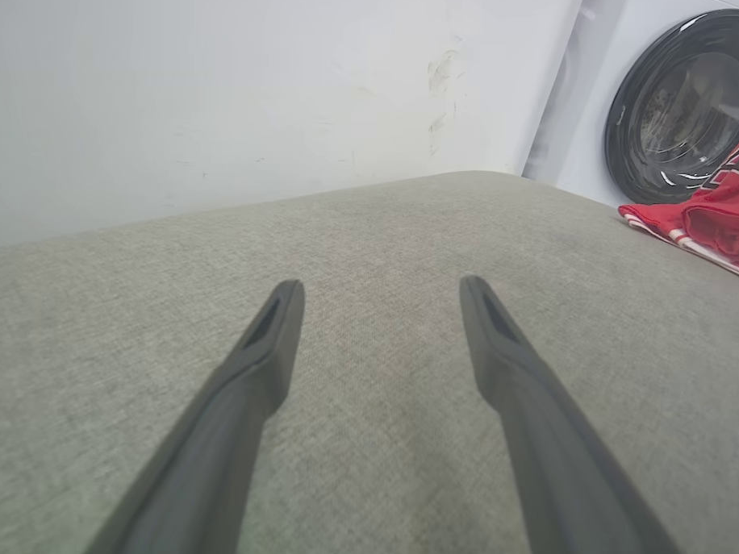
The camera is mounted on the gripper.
Question: How distant is pixel (594, 156) from pixel (421, 502), in inches?
Answer: 45.1 in

Question: Measure the straight-line distance from pixel (448, 184) to pixel (149, 426). Give it in inches.
Answer: 14.6 in

Question: what depth is pixel (149, 426) at
Give it in inches.
Answer: 4.8 in

Question: Does pixel (421, 502) appear closer to the camera than pixel (594, 156) in this picture?
Answer: yes

